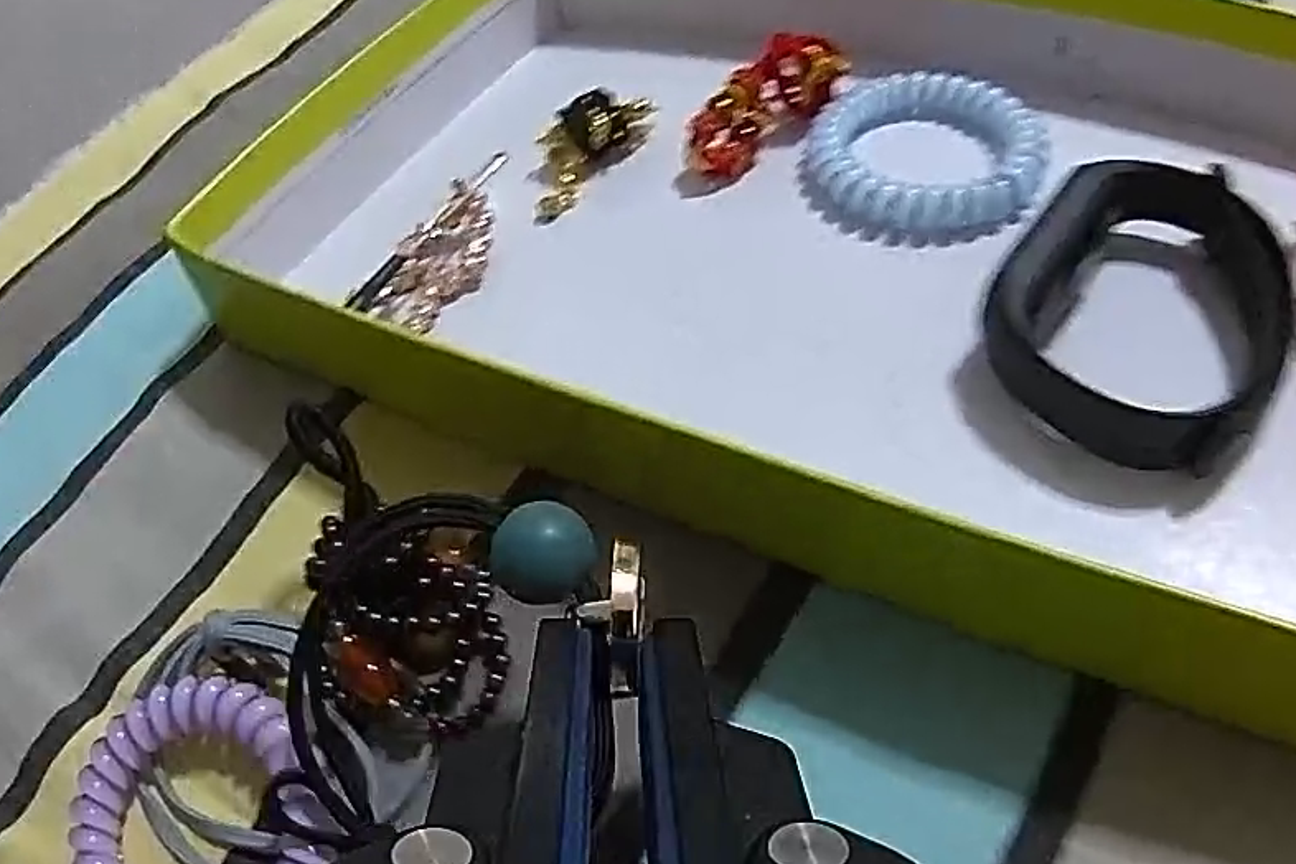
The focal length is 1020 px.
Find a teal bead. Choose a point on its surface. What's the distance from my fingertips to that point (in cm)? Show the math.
Where the fingertips would meet: pixel (612, 679), depth ≈ 12.9 cm
Teal bead: pixel (543, 546), depth ≈ 12.3 cm
Forward = object depth - fingertip depth = 12.3 - 12.9 = -0.6 cm
Right of the fingertips ≈ -0.9 cm
Down from the fingertips ≈ -1.9 cm
Distance = √(forward² + right² + down²) = √((-0.6)² + (-0.9)² + (-1.9)²) = 2.2 cm
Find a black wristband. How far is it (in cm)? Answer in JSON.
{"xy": [1037, 286], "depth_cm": 16.1}
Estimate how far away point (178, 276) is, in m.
0.259
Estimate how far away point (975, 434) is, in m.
0.164
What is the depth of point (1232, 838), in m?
0.110
